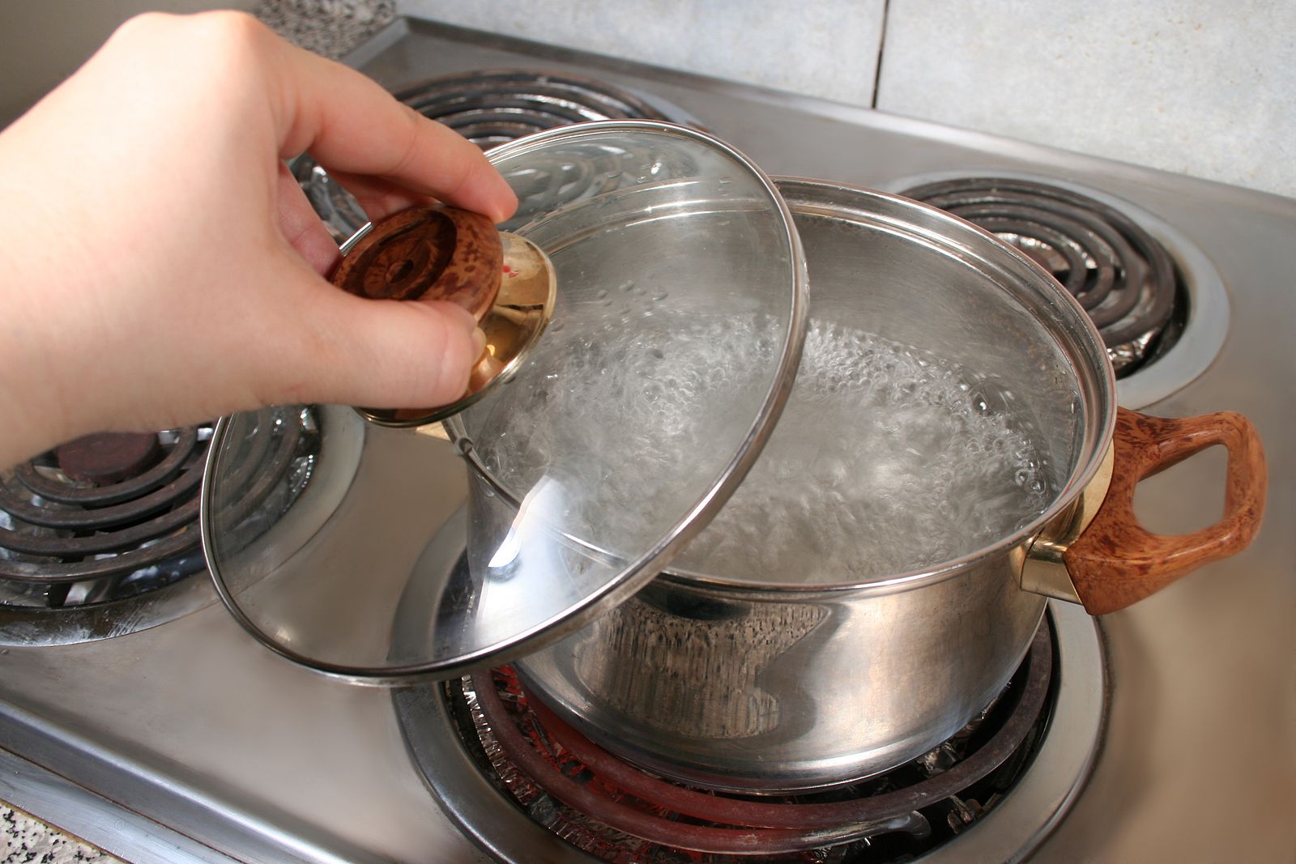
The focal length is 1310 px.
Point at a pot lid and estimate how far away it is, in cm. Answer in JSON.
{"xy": [535, 438], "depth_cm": 36.4}
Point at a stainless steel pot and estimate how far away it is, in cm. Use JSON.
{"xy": [892, 627], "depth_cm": 33.3}
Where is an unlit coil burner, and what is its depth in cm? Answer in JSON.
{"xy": [502, 123], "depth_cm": 62.2}
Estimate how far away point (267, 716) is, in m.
0.413
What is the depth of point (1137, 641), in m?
0.431
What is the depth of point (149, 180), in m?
0.284
